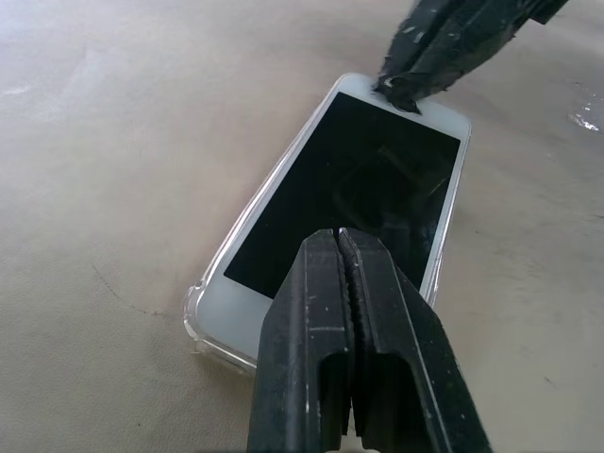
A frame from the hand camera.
depth check: the spot at pixel (x=380, y=231) vs the spot at pixel (x=241, y=76), which is farther
The spot at pixel (x=241, y=76).
How far from the camera would you say the black screen seen at (x=351, y=180) is, in cm?
13.0cm.
Need to know the nearer one: the spot at pixel (x=226, y=116) or the spot at pixel (x=41, y=126).
The spot at pixel (x=41, y=126).
Looking at this photo, what's the depth of the spot at pixel (x=86, y=377), in cm?
8.2cm.
I'm wondering how far the black screen seen at (x=351, y=180) is from the spot at pixel (x=380, y=231). Answer in cm.
2.2cm.
How far from the camera would you say the spot at pixel (x=439, y=284) is, in cm?
11.4cm.
